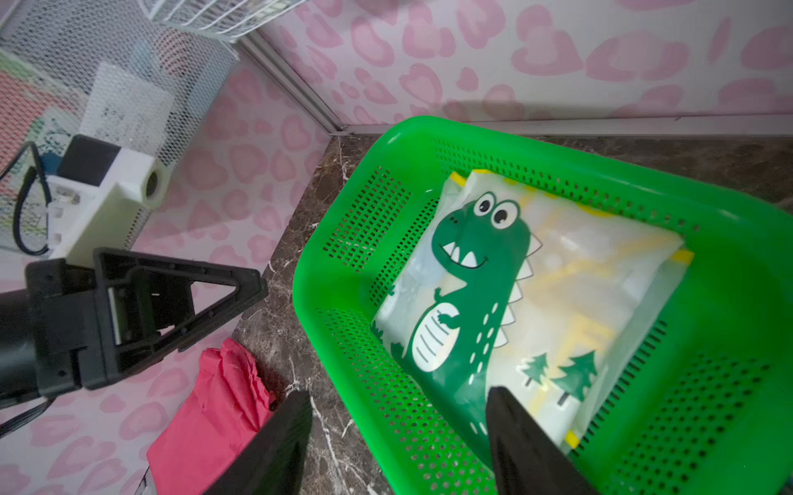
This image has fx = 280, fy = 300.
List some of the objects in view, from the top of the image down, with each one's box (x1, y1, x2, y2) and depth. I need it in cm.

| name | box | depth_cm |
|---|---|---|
| green plastic basket | [294, 117, 793, 495] | 16.4 |
| dinosaur print plastic bag | [373, 171, 682, 464] | 21.9 |
| red cloth | [147, 338, 272, 495] | 44.1 |

